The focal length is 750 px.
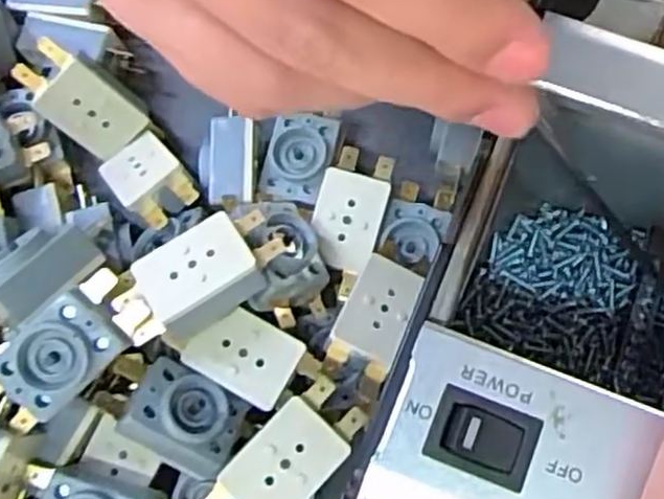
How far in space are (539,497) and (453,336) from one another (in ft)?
0.121

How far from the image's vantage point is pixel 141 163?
306 millimetres

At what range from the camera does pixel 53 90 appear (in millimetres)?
303

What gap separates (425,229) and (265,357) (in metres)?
0.081

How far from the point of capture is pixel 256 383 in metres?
0.269

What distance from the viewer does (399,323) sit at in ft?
0.884

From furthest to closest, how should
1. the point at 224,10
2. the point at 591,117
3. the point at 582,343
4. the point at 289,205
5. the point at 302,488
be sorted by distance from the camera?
1. the point at 289,205
2. the point at 302,488
3. the point at 582,343
4. the point at 591,117
5. the point at 224,10

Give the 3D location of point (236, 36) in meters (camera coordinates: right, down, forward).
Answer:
(-0.018, -0.041, 0.146)

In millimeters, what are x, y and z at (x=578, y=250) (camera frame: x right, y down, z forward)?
(77, 0, 229)

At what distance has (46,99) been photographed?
304 millimetres

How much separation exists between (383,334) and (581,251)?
76mm

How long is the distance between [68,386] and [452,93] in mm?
168

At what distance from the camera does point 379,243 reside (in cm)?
29.6

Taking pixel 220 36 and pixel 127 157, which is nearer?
pixel 220 36

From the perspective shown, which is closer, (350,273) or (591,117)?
(591,117)

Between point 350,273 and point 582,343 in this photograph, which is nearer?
point 582,343

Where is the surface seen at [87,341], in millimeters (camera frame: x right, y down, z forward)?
(-79, 30, 251)

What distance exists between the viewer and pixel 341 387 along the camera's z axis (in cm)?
26.6

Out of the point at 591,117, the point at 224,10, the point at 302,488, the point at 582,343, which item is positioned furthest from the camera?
the point at 302,488

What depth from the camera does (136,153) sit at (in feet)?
1.023

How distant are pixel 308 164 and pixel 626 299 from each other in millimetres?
137

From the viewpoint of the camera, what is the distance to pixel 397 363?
0.162 meters

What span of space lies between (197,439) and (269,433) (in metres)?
0.027
